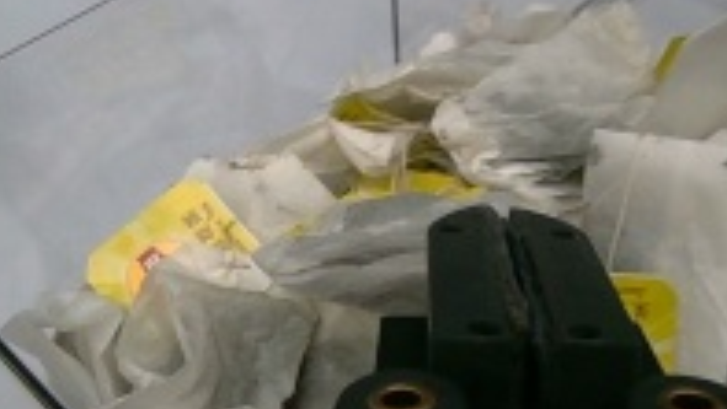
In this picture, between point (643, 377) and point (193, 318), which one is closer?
point (643, 377)

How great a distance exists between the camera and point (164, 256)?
6.74 inches

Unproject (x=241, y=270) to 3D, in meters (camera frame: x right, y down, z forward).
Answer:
(-0.025, 0.014, 0.169)

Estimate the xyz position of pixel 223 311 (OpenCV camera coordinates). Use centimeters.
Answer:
(-2.7, 2.1, 16.0)

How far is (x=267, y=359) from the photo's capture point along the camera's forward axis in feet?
0.516

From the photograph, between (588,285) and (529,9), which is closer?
(588,285)

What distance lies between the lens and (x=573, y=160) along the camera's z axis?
0.185 meters

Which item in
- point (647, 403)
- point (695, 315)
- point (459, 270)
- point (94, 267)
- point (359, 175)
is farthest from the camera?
point (359, 175)

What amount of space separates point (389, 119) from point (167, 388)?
0.091m

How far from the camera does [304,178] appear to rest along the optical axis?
18.8 cm

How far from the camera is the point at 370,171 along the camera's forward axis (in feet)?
0.616

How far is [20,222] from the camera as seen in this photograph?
20.3 cm

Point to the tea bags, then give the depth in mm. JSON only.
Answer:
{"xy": [706, 186], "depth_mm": 151}

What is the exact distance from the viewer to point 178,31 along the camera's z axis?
191 millimetres

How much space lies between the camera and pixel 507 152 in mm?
183

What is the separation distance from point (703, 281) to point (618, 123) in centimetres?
4.5

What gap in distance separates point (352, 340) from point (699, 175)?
76mm

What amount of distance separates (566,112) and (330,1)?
2.74 inches
